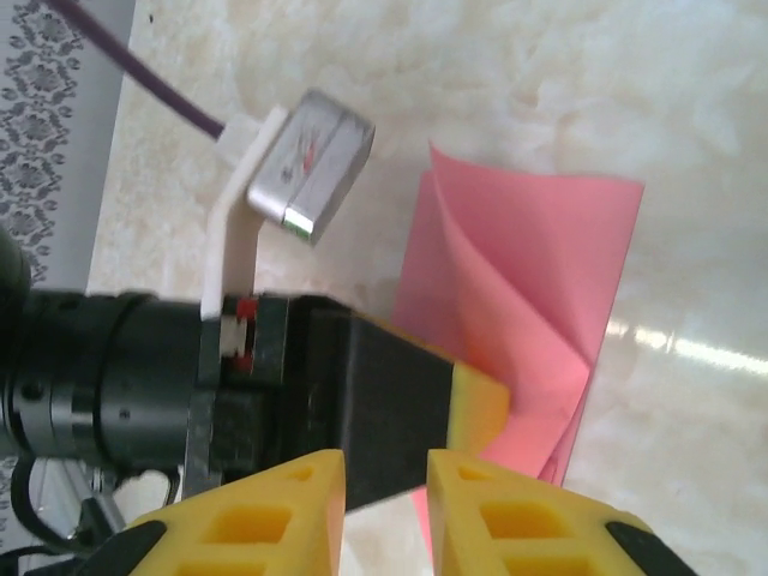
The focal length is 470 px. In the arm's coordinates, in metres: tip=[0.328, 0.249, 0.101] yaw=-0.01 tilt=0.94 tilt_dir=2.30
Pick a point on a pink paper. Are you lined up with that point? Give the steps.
Pink paper: at (516, 255)
Spot straight below the gripper: (568, 434)
Gap right in the picture ≈ -0.015 m
Gap up in the picture ≈ 0.065 m
Picture right, in the arm's axes = (cos(yaw), sin(yaw)) = (cos(-0.01), sin(-0.01)) = (1.000, -0.010)
Picture up, in the arm's axes = (-sin(yaw), cos(yaw)) = (0.010, 1.000)
Move = gap right · picture right + gap up · picture up = -0.015 · (1.000, -0.010) + 0.065 · (0.010, 1.000) = (-0.014, 0.065) m
Goal = tip + move = (0.328, 0.249) + (-0.014, 0.065) = (0.314, 0.314) m
Distance to move = √((-0.014)² + 0.065²) = 0.066 m
Lined up (within 0.02 m)? 0.066 ≥ 0.02, so no
